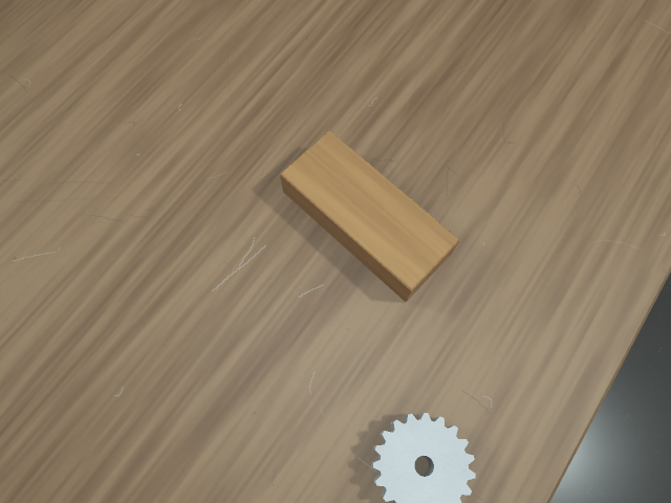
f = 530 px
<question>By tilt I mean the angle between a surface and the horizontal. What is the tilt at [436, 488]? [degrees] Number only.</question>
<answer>0</answer>
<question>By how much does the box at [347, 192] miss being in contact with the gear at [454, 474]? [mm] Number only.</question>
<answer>60</answer>
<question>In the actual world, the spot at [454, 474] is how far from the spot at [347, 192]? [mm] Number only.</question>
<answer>154</answer>
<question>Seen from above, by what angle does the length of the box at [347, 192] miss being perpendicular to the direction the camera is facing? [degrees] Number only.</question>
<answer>44</answer>
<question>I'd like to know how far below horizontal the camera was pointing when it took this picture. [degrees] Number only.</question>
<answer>70</answer>
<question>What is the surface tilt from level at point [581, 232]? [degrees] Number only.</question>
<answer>0</answer>
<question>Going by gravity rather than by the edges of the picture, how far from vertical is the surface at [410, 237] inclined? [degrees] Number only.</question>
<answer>90</answer>
